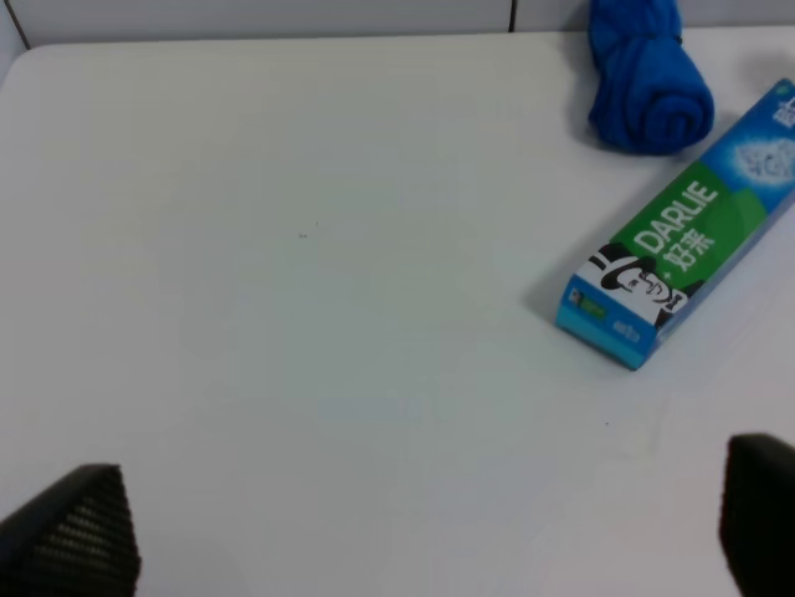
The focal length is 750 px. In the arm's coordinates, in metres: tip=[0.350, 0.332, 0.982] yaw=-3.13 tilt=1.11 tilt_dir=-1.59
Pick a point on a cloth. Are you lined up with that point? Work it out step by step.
Cloth: at (650, 76)
Going straight down, the gripper lands: below the image
Offset right in the image ≈ 0.172 m
Offset up in the image ≈ 0.380 m
Image right, in the arm's axes = (cos(yaw), sin(yaw)) = (cos(-3.13), sin(-3.13)) = (-1.000, -0.012)
Image up, in the arm's axes = (-sin(yaw), cos(yaw)) = (0.012, -1.000)
Move = offset right * image right + offset up * image up = 0.172 * (-1.000, -0.012) + 0.380 * (0.012, -1.000) = (-0.167, -0.382) m
Goal = tip + move = (0.350, 0.332) + (-0.167, -0.382) = (0.183, -0.050) m
Distance to move = sqrt((-0.167)^2 + (-0.382)^2) = 0.417 m
Lined up (within 0.02 m)? 0.417 >= 0.02, so no
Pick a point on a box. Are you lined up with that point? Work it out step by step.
Box: at (676, 249)
Going straight down, the gripper lands: below the image
Offset right in the image ≈ 0.163 m
Offset up in the image ≈ 0.240 m
Image right, in the arm's axes = (cos(yaw), sin(yaw)) = (cos(-3.13), sin(-3.13)) = (-1.000, -0.012)
Image up, in the arm's axes = (-sin(yaw), cos(yaw)) = (0.012, -1.000)
Move = offset right * image right + offset up * image up = 0.163 * (-1.000, -0.012) + 0.240 * (0.012, -1.000) = (-0.160, -0.242) m
Goal = tip + move = (0.350, 0.332) + (-0.160, -0.242) = (0.190, 0.090) m
Distance to move = sqrt((-0.160)^2 + (-0.242)^2) = 0.290 m
Lined up (within 0.02 m)? 0.290 >= 0.02, so no
